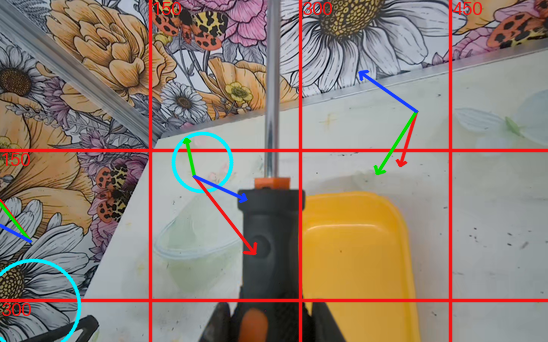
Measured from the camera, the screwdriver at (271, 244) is 8.6 cm away.
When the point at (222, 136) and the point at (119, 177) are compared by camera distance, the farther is the point at (119, 177).
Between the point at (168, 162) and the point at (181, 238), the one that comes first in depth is the point at (181, 238).
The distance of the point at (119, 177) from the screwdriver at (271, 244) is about 79.5 cm.
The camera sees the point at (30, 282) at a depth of 58.6 cm.
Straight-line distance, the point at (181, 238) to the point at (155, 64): 36.6 cm.
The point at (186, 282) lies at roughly 44.1 cm from the camera.
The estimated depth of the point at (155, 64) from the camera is 56.8 cm.
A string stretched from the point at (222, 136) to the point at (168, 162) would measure 16.5 cm.
